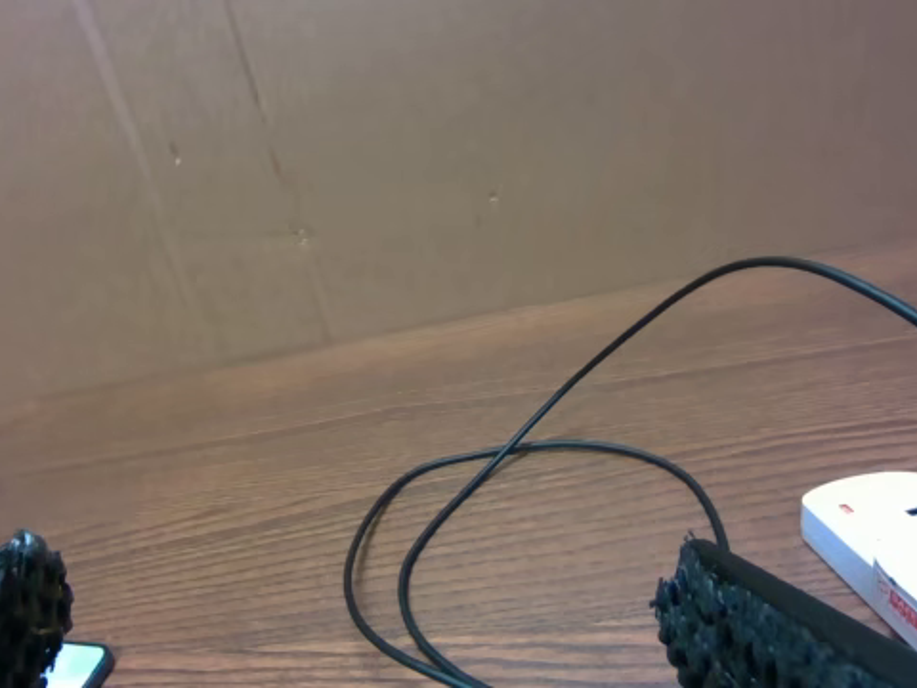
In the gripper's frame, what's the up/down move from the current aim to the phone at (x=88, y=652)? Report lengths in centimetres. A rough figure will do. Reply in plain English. 23 cm down.
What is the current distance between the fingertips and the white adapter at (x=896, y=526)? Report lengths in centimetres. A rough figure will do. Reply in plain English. I'd put it at 28 cm.
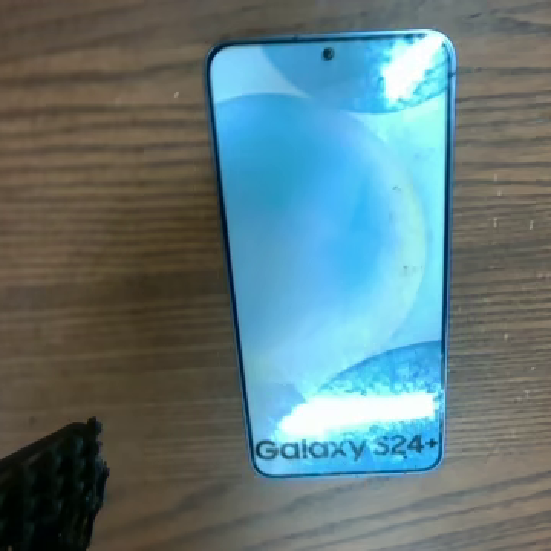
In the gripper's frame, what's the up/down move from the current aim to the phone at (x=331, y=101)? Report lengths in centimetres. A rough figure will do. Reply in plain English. 5 cm up.
